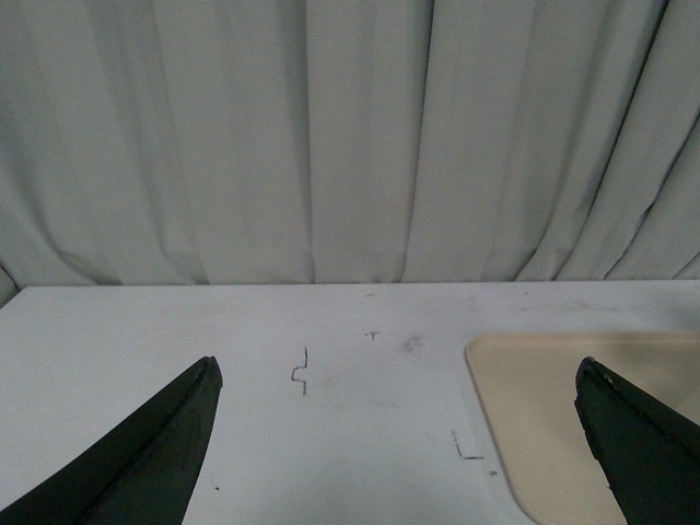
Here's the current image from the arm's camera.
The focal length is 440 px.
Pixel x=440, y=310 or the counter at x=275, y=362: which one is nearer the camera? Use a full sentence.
The nearer to the camera, of pixel x=440, y=310 and the counter at x=275, y=362, is the counter at x=275, y=362.
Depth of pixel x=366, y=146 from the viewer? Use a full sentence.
The range from the camera to pixel x=366, y=146 is 46.9 cm.
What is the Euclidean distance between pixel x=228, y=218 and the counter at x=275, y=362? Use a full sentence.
The estimated distance from the counter at x=275, y=362 to pixel x=228, y=218 is 18.1 cm.
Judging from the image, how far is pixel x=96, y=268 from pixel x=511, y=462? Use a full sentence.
The estimated distance from pixel x=511, y=462 to pixel x=96, y=268 is 55.0 cm.
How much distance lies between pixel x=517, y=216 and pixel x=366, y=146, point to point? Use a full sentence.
Taking depth into account, pixel x=517, y=216 and pixel x=366, y=146 are 21.4 cm apart.
